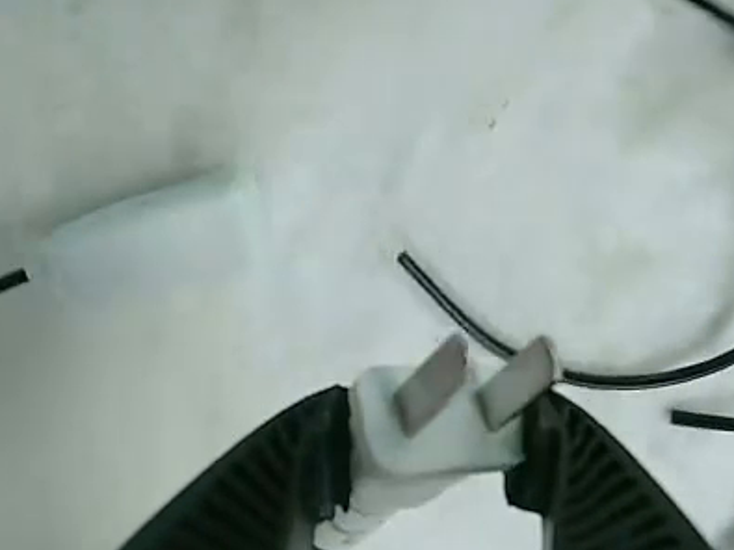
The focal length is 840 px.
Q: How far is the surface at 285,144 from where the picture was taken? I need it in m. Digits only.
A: 0.226
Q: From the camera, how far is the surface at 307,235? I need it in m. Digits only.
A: 0.230
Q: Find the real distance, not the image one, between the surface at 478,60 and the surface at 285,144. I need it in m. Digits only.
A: 0.055
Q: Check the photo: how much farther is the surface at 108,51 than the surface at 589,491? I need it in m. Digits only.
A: 0.119
